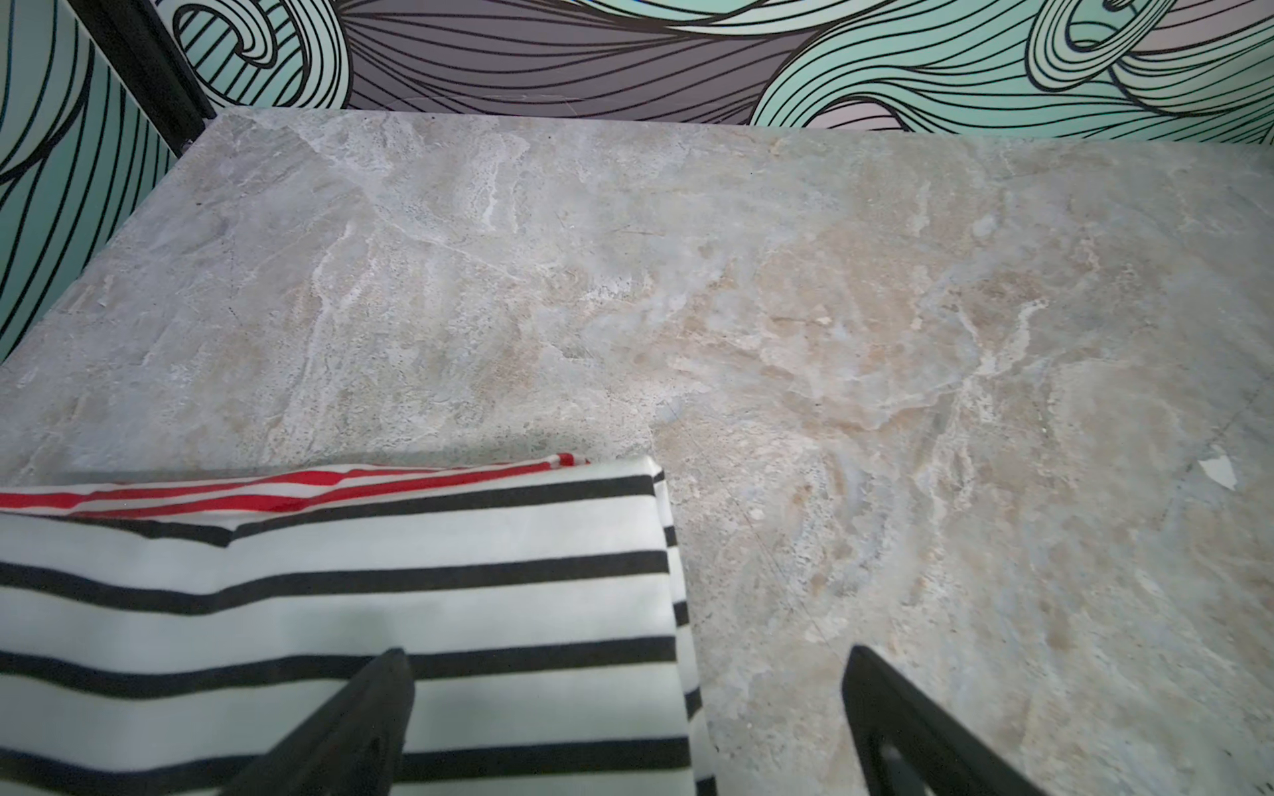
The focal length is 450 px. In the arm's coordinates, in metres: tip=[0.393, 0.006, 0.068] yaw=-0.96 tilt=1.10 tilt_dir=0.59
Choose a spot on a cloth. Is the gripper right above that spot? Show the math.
Cloth: pixel (201, 603)
Going straight down, the gripper lands at: (616, 700)
Error right in the image ~ -0.118 m
Error up in the image ~ 0.020 m
Image right, in the arm's axes = (cos(yaw), sin(yaw)) = (cos(-0.96), sin(-0.96)) = (0.574, -0.819)
Image up, in the arm's axes = (-sin(yaw), cos(yaw)) = (0.819, 0.574)
Move = error right * image right + error up * image up = -0.118 * (0.574, -0.819) + 0.020 * (0.819, 0.574) = (-0.051, 0.108) m
Target = tip + move = (0.393, 0.006) + (-0.051, 0.108) = (0.342, 0.114) m
Distance to move = sqrt((-0.051)**2 + 0.108**2) = 0.119 m
Lined up (within 0.02 m)? 0.119 >= 0.02, so no
